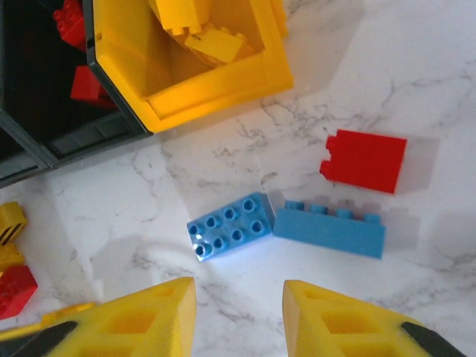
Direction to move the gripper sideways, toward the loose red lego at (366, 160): right.
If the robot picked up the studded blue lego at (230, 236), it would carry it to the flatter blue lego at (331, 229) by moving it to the right in the frame.
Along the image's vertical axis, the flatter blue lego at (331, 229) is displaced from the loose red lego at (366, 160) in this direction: down.
